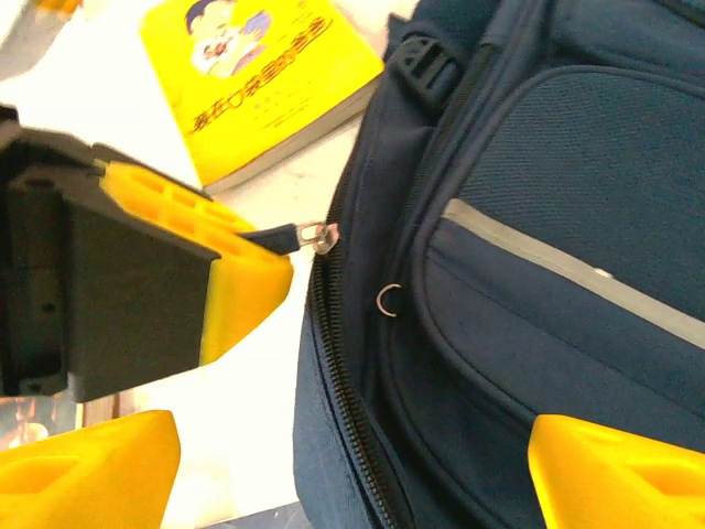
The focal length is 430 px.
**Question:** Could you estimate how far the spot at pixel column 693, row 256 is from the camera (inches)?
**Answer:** 5.7 inches

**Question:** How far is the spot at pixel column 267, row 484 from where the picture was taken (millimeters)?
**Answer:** 220 millimeters

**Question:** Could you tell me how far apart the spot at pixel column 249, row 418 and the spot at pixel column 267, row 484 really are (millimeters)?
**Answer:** 35 millimeters

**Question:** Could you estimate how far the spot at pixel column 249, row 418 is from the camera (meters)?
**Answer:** 0.235 meters

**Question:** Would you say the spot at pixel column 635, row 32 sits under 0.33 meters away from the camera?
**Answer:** Yes

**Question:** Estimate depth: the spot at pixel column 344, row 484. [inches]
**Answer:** 4.8 inches

